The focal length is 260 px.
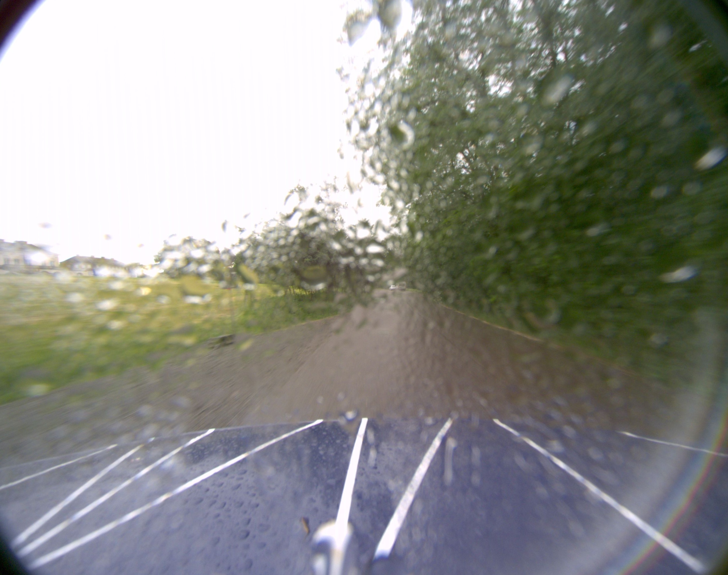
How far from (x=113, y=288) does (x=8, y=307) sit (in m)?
14.3

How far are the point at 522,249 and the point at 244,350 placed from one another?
28.4 feet

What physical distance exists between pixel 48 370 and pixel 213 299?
18.5m

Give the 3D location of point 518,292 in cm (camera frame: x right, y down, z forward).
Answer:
(498, 6, 832)

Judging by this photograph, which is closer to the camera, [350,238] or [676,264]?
[676,264]

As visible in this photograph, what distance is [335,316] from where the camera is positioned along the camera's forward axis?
1668 centimetres

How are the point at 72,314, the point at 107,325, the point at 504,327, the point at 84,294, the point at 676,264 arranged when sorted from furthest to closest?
the point at 84,294 → the point at 72,314 → the point at 107,325 → the point at 504,327 → the point at 676,264

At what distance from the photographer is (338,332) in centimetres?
965

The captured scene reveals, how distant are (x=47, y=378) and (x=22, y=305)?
607 inches

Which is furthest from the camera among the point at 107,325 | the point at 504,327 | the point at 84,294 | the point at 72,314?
the point at 84,294

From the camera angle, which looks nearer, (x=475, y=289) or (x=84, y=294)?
(x=475, y=289)

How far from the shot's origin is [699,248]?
3.22m

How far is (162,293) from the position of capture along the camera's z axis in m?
23.6

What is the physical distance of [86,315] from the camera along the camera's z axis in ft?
40.4

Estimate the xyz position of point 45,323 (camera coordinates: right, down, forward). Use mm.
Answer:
(-12842, 1330, 10278)

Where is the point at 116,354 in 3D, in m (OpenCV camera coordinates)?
(-6.95, 1.78, 7.14)

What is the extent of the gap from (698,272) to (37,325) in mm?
17714

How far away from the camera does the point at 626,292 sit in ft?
13.0

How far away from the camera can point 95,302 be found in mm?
16702

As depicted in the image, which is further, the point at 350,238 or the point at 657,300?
the point at 350,238

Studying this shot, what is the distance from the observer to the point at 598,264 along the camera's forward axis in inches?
161

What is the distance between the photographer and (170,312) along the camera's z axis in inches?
549

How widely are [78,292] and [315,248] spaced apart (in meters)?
20.1
